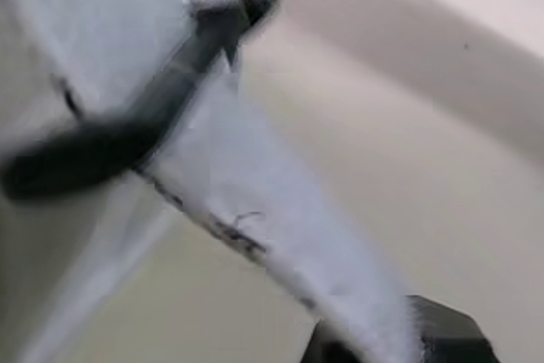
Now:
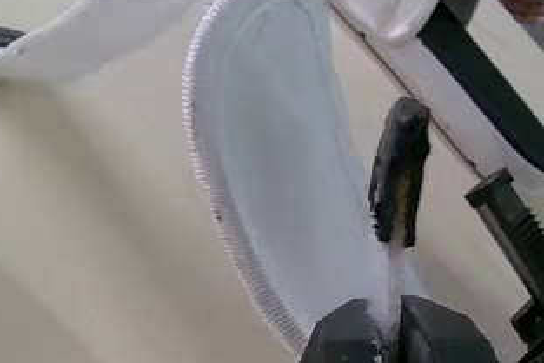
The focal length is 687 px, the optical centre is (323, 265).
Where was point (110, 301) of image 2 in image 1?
out of view
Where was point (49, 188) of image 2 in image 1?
out of view
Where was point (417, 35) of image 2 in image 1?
out of view
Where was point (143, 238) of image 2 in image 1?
out of view
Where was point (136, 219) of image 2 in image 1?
out of view
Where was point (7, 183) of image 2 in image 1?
out of view
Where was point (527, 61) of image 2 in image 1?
out of view
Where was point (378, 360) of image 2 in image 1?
on the gripper
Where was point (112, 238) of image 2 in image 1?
out of view
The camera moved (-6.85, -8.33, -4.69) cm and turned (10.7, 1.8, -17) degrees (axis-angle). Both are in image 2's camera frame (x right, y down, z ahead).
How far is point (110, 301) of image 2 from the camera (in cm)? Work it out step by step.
Match in image 1: out of view, so can't triangulate
Depth ~ 17.2 cm
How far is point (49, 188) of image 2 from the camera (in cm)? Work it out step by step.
Match in image 1: out of view, so can't triangulate
Depth ~ 17.9 cm
